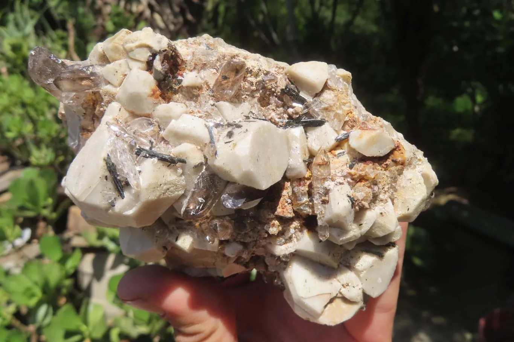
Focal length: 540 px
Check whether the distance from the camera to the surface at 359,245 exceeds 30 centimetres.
No.

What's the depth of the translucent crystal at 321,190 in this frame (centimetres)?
20 centimetres.

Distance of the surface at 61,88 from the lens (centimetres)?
20 centimetres.

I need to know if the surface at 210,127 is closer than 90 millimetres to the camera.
No.

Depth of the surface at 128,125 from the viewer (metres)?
0.19 metres.

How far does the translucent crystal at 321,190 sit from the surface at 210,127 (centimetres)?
5 centimetres.

